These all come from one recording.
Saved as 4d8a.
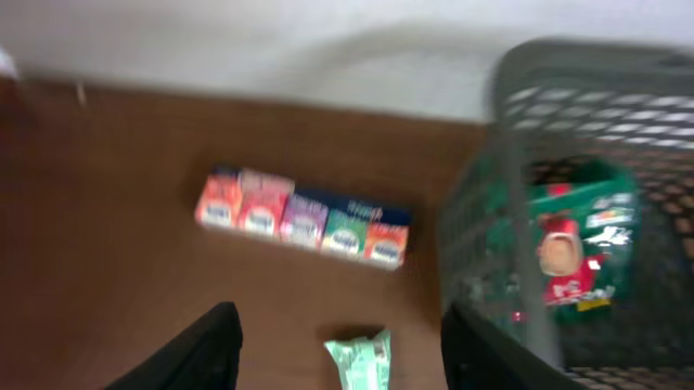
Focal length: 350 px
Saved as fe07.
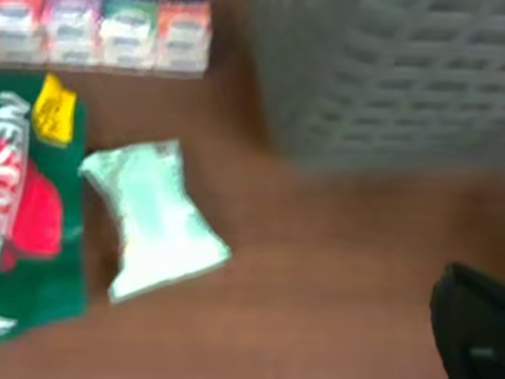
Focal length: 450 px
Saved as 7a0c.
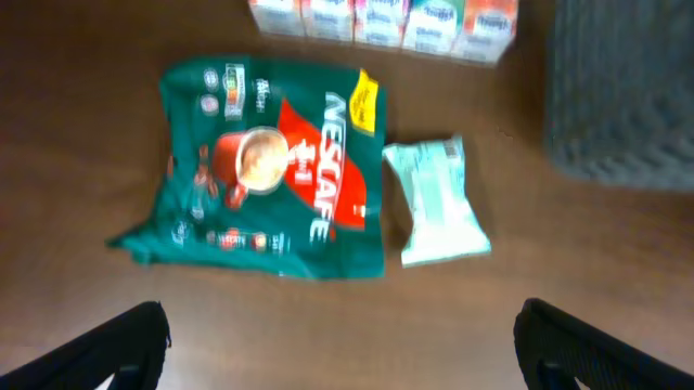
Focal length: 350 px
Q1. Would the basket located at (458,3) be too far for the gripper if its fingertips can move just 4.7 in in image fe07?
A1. yes

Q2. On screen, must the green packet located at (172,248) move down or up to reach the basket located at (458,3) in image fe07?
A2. up

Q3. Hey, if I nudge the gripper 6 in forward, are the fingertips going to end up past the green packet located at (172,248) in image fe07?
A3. no

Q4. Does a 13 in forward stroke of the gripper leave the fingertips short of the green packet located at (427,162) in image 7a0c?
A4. no

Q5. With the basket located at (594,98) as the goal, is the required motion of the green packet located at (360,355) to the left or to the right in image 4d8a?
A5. right

